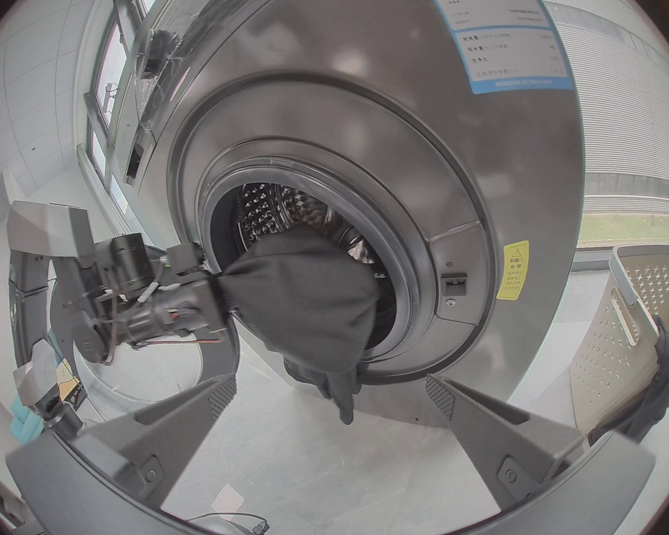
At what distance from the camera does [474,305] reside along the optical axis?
0.16 metres

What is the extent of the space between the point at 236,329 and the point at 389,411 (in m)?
0.40

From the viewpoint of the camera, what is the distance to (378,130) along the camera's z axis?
0.370 ft

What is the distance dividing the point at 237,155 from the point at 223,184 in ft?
0.13

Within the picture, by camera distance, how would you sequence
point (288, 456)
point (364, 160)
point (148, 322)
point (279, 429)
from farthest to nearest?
point (279, 429) > point (288, 456) > point (148, 322) > point (364, 160)

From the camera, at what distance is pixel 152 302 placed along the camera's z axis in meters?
0.16

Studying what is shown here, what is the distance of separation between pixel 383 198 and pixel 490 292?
0.379ft

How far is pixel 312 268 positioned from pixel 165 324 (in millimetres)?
166

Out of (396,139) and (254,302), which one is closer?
(396,139)

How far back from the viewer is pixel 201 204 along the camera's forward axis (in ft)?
0.75

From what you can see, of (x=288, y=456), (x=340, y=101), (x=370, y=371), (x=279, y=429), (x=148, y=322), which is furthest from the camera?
(x=279, y=429)

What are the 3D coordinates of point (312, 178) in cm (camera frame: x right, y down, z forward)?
(-1.7, -7.1, 15.3)

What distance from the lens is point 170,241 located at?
0.34 m

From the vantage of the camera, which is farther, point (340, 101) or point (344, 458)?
point (344, 458)

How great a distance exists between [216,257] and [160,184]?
0.479 feet

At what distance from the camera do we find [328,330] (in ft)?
0.59

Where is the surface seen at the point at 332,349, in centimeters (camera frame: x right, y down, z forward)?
(-0.2, 7.8, 18.4)

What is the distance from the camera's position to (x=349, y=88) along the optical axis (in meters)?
0.10

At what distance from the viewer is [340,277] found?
0.18m

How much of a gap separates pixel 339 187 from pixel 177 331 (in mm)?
216

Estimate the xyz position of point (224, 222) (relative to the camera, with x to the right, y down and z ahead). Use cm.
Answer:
(-16.6, -7.0, 28.2)

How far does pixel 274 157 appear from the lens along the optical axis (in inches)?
6.08

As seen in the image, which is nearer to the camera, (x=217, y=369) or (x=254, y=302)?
(x=254, y=302)
